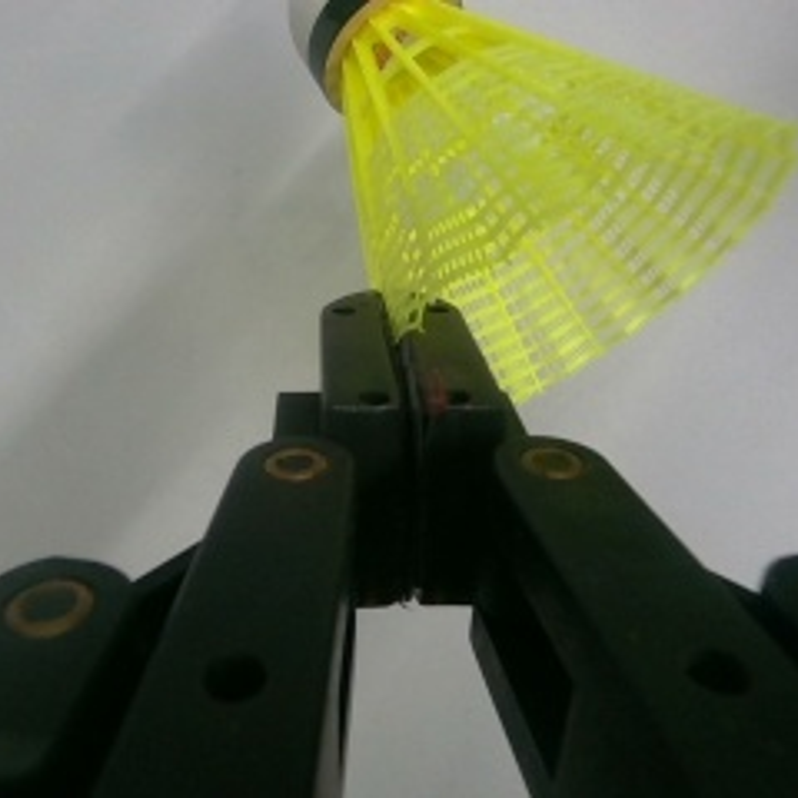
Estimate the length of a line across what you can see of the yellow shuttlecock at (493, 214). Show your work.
Physical size ≈ 4.0 cm
Endpoints: (459, 309), (557, 44)
Size in the image = √((557 − 459)² + (309 − 44)²) = 283 px
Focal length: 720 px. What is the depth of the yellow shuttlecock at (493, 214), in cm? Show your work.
Distance from the camera = focal length × physical size / size in the image = 720 × 4.0 / 283 = 10.2 cm
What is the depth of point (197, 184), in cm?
15.7
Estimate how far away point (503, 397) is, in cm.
9.1
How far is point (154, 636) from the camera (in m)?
0.07
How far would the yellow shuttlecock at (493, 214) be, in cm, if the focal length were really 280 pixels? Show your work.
Distance from the camera = focal length × physical size / size in the image = 280 × 4.0 / 283 = 4.0 cm
